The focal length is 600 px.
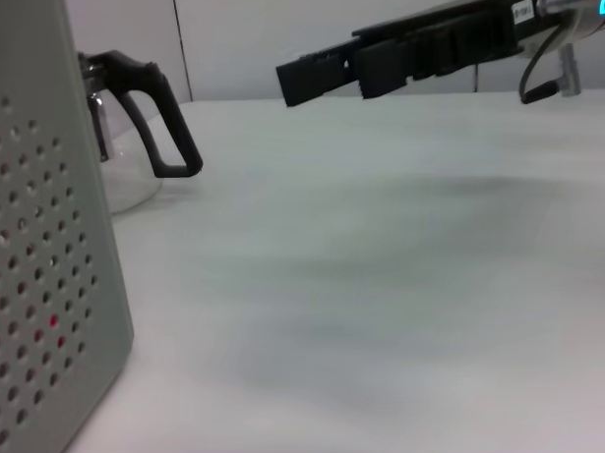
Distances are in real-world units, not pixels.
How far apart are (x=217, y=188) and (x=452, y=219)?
0.204 metres

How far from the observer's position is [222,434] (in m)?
0.249

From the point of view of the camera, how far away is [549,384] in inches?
10.26

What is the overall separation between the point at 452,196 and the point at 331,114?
28.7 centimetres

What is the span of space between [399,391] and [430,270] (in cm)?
10.8

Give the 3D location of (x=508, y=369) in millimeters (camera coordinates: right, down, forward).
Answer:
(92, 65, 271)

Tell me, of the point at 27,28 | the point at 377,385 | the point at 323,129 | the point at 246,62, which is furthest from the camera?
the point at 246,62

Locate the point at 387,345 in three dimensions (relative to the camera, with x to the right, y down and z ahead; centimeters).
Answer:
(4.2, 5.9, 29.4)

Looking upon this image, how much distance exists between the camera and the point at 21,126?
0.210m

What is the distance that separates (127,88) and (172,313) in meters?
0.200

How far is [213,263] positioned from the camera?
15.30 inches

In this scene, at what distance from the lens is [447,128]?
611 millimetres

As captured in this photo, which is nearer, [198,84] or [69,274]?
[69,274]

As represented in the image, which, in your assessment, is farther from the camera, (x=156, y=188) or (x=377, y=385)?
(x=156, y=188)

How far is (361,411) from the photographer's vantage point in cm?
25.5

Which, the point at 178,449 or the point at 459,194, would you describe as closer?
the point at 178,449

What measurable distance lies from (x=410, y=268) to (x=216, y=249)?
0.435ft

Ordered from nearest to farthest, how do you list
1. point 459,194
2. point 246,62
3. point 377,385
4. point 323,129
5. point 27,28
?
point 27,28 < point 377,385 < point 459,194 < point 323,129 < point 246,62

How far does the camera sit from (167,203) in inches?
19.35

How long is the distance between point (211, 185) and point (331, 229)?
0.148m

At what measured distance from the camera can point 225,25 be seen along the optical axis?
812 millimetres

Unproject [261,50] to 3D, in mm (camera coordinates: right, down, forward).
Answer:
(-56, -239, 819)

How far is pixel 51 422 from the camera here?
0.228m
